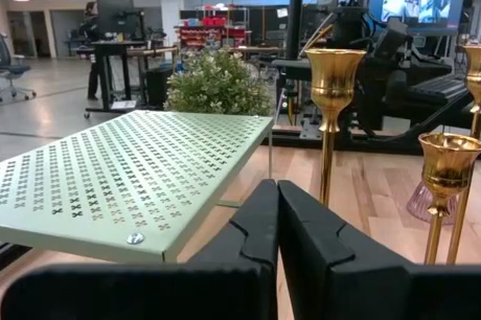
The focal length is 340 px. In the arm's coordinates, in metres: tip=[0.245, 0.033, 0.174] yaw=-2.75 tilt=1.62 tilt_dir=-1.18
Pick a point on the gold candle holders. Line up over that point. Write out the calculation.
Gold candle holders: pixel (333, 100)
Going straight down, the gripper lands: below the picture
Offset right in the picture ≈ 0.036 m
Offset up in the picture ≈ 0.080 m
Picture right, in the arm's axes = (cos(yaw), sin(yaw)) = (cos(-2.75), sin(-2.75)) = (-0.924, -0.382)
Picture up, in the arm's axes = (-sin(yaw), cos(yaw)) = (0.382, -0.924)
Move = offset right × picture right + offset up × picture up = 0.036 × (-0.924, -0.382) + 0.080 × (0.382, -0.924) = (-0.003, -0.088) m
Goal = tip + move = (0.245, 0.033) + (-0.003, -0.088) = (0.242, -0.055) m
Length of the move = √((-0.003)² + (-0.088)²) = 0.088 m
Already lined up (within 0.02 m)? 0.088 ≥ 0.02, so no
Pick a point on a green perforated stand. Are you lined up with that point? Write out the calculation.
Green perforated stand: pixel (109, 184)
Going straight down, the gripper lands: below the picture
Offset right in the picture ≈ -0.122 m
Offset up in the picture ≈ 0.149 m
Picture right, in the arm's axes = (cos(yaw), sin(yaw)) = (cos(-2.75), sin(-2.75)) = (-0.924, -0.382)
Picture up, in the arm's axes = (-sin(yaw), cos(yaw)) = (0.382, -0.924)
Move = offset right × picture right + offset up × picture up = -0.122 × (-0.924, -0.382) + 0.149 × (0.382, -0.924) = (0.170, -0.091) m
Goal = tip + move = (0.245, 0.033) + (0.170, -0.091) = (0.415, -0.058) m
Length of the move = √(0.170² + (-0.091)²) = 0.193 m
Lined up (within 0.02 m)? 0.193 ≥ 0.02, so no
